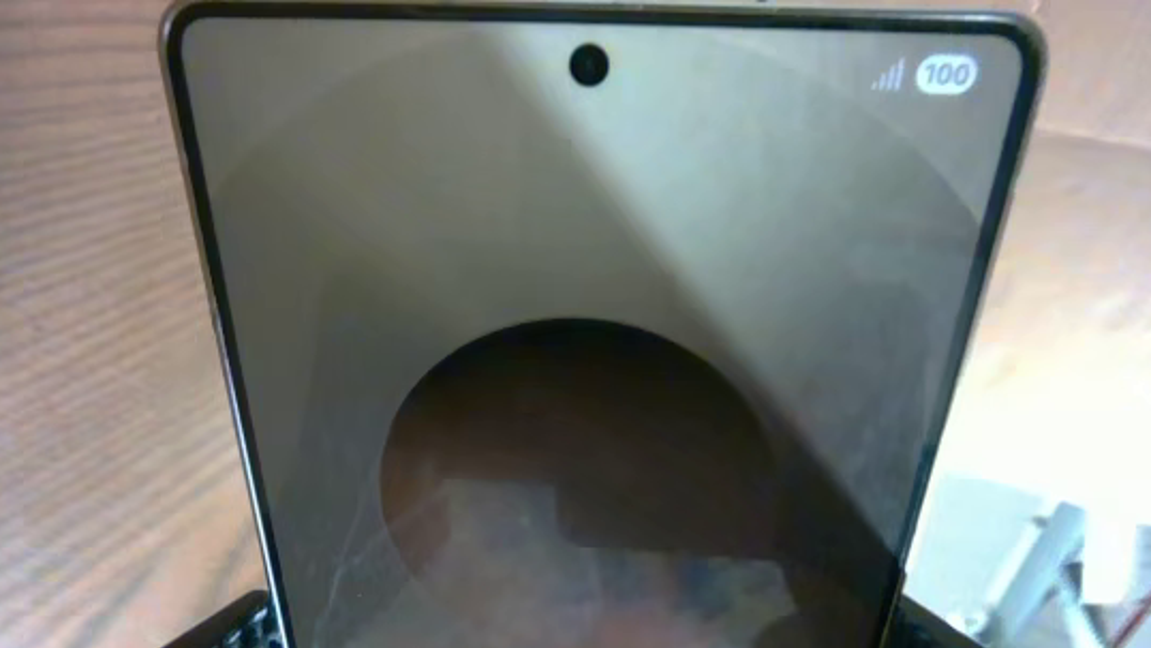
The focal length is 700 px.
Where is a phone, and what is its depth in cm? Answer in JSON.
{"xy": [597, 232], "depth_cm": 6.7}
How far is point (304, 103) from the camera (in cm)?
6.3
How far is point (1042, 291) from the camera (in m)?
0.794
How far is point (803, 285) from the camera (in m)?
0.068
